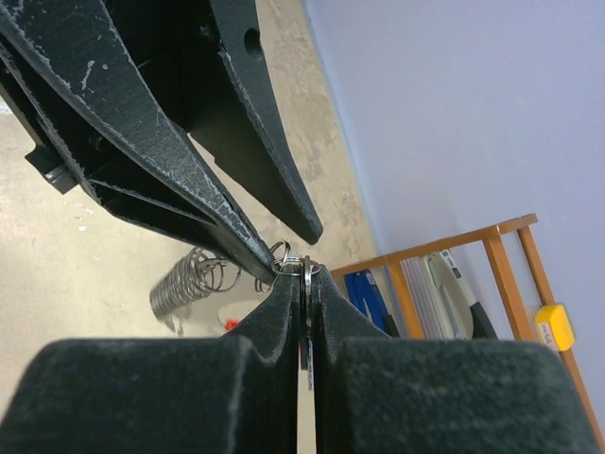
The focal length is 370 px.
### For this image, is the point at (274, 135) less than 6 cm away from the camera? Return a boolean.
False

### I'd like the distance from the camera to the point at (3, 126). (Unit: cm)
Approximately 39.4 cm.

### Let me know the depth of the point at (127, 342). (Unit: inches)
Approximately 1.3 in.

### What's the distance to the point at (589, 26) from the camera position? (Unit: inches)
Approximately 18.2 in.

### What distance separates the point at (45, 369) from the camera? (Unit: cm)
Approximately 3.2 cm.

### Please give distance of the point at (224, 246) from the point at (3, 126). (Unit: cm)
Approximately 40.3 cm.

